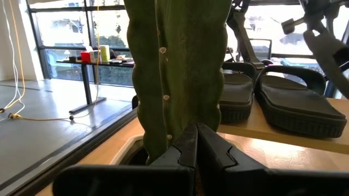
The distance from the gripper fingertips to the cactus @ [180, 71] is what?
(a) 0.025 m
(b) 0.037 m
(b) 0.037 m
